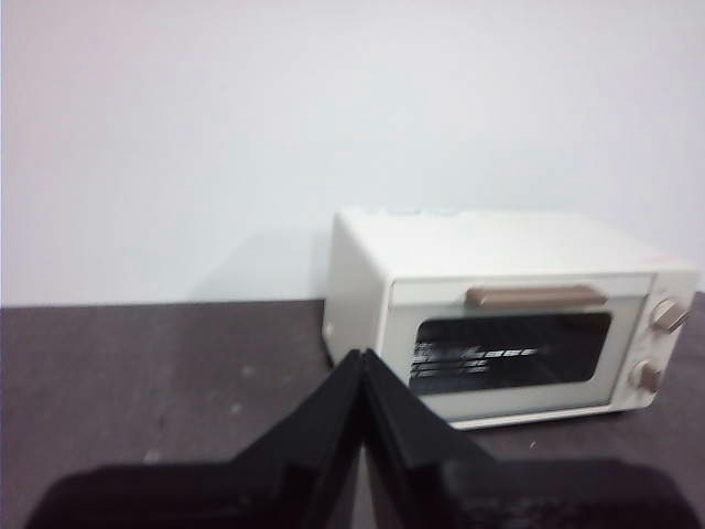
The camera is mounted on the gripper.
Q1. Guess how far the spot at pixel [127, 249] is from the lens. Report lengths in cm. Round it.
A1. The depth is 74 cm.

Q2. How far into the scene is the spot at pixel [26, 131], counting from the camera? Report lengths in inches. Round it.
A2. 26 in or so.

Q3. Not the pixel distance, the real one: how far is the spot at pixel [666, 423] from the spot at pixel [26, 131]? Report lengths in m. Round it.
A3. Around 0.89 m, point to point.

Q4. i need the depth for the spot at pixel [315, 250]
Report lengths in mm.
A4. Roughly 820 mm from the viewpoint.

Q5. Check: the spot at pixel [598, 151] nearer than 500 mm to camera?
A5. no

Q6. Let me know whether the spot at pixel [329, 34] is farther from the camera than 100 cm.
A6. no

